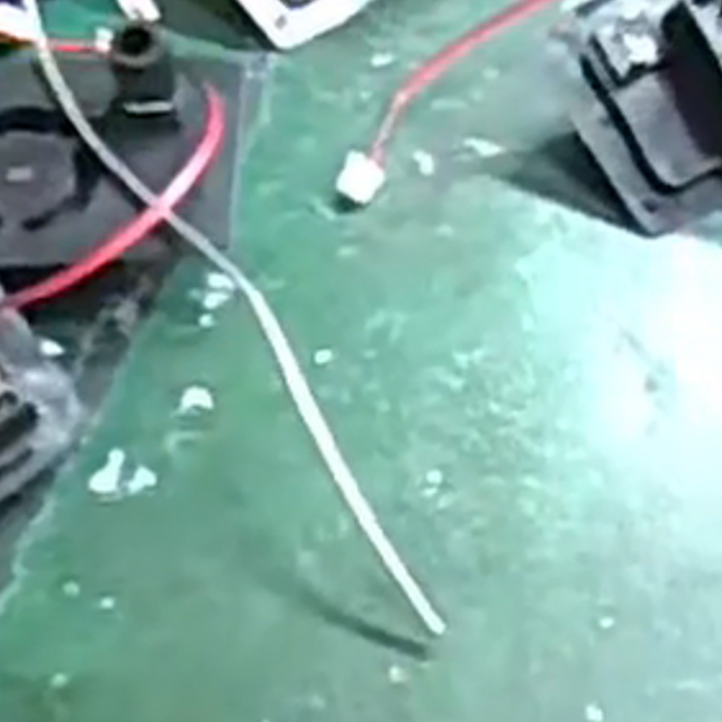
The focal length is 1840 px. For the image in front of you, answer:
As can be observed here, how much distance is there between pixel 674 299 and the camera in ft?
1.340

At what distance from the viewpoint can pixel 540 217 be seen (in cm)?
42.2

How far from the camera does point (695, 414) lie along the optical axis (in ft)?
1.291

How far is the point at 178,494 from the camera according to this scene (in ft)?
1.284

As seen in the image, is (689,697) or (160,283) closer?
(689,697)

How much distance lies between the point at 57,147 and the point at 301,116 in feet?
0.192

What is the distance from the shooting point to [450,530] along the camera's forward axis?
381mm

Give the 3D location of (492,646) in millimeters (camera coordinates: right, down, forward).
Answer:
(26, 57, 365)

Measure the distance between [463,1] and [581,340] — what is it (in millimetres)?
102

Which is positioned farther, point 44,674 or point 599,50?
point 599,50

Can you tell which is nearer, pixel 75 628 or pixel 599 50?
pixel 75 628

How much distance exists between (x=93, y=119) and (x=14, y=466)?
8.5 centimetres

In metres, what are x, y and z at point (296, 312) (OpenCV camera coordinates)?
(-0.014, -0.011, 0.411)

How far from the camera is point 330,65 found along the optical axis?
451mm

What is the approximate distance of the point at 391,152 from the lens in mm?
434

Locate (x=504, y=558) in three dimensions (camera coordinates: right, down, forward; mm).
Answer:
(30, 41, 376)

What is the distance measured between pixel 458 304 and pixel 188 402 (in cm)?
6.3

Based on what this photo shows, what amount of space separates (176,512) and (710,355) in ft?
0.396

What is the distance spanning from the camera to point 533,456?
15.38 inches

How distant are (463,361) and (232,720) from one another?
3.72 inches

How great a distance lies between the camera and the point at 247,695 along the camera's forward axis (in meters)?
0.366
